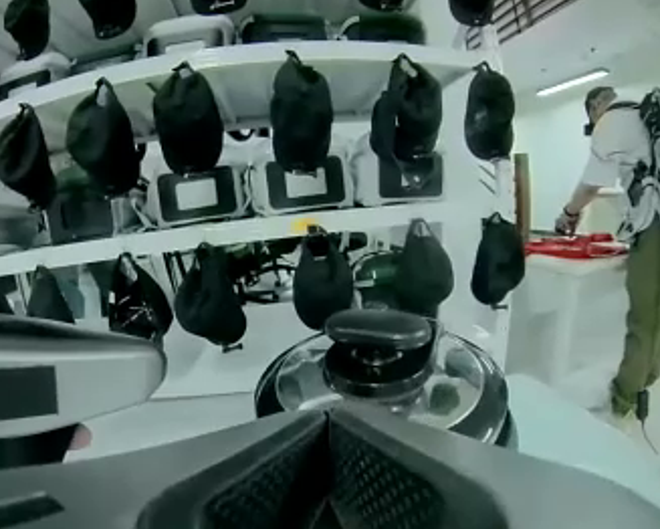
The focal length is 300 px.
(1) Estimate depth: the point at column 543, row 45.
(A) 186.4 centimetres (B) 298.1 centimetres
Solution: (B)
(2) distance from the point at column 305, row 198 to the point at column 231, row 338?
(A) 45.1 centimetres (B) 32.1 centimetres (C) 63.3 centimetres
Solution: (A)
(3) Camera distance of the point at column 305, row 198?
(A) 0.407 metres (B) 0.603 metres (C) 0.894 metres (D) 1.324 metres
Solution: (C)
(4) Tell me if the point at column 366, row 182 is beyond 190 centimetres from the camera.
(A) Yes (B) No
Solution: (B)
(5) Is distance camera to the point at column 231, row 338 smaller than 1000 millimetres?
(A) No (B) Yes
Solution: (B)
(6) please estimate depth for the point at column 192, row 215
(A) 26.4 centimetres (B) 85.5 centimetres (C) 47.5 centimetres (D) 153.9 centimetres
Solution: (B)
